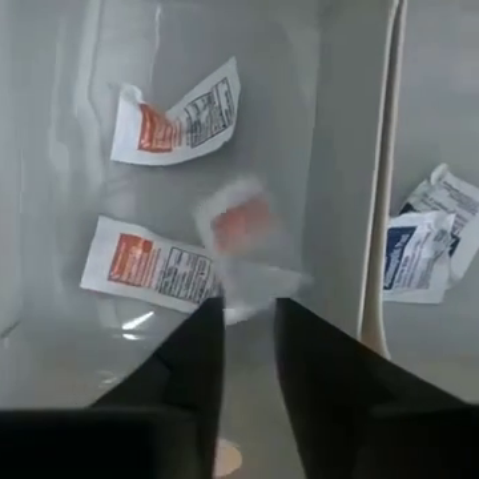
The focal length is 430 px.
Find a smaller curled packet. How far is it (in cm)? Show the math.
Position in the image: (250, 248)
Endpoints: (226, 185), (268, 306)
Size in pixels = sqrt((268 - 226)^2 + (306 - 185)^2) = 128 px
True size ≈ 5.8 cm
Depth = focal length * true size / size in pixels = 430 * 5.8 / 128 = 19.5 cm
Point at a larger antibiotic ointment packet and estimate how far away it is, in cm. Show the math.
Position in the image: (159, 140)
Endpoints: (114, 133), (237, 102)
Size in pixels = sqrt((237 - 114)^2 + (133 - 102)^2) = 127 px
True size ≈ 5.3 cm
Depth = focal length * true size / size in pixels = 430 * 5.3 / 127 = 17.9 cm
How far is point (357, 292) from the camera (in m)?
0.143
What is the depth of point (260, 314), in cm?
19.6
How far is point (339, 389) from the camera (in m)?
0.064
